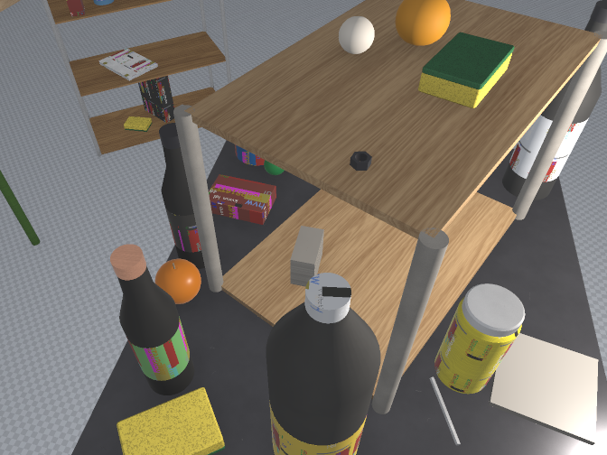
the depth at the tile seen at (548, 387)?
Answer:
23.9 in
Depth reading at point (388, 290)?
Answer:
27.4 in
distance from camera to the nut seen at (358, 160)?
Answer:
17.2 in
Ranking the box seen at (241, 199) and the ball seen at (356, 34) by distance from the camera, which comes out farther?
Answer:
the box
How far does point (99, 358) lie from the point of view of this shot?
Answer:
52.3 in
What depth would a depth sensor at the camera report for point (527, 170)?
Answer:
31.7 in
